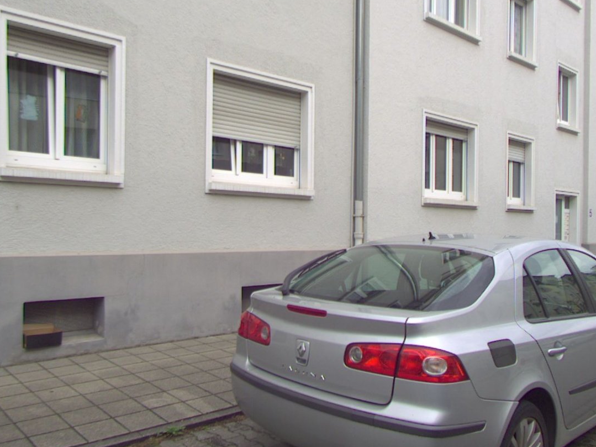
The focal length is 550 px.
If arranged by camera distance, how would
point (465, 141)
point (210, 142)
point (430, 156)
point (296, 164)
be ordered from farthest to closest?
point (465, 141), point (430, 156), point (296, 164), point (210, 142)

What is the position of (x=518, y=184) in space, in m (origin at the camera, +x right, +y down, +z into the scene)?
(4.96, -0.84, 12.57)

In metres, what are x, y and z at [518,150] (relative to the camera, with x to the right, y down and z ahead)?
(4.81, -1.54, 12.17)

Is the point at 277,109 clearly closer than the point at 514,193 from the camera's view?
Yes

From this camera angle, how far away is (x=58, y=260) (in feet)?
17.9

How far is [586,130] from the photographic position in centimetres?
1458

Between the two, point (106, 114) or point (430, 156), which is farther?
point (430, 156)

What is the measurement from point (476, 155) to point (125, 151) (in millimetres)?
7113

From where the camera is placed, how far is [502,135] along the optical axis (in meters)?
11.4

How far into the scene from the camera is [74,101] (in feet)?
19.8

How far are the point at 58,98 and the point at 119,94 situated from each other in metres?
0.63

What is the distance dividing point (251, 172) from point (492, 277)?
493cm

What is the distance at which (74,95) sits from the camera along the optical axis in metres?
6.09

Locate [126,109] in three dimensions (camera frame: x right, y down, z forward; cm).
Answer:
(-191, -122, 603)

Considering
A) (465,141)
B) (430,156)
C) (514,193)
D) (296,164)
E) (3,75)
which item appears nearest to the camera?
(3,75)

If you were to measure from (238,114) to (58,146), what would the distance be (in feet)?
7.85

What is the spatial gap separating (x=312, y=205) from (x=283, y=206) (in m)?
0.56

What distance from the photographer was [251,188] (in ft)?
23.4

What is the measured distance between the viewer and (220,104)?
23.2 feet

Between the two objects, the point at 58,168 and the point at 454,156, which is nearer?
the point at 58,168

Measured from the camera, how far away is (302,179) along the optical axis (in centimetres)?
806

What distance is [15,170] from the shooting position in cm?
520

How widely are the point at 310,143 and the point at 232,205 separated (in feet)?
5.42
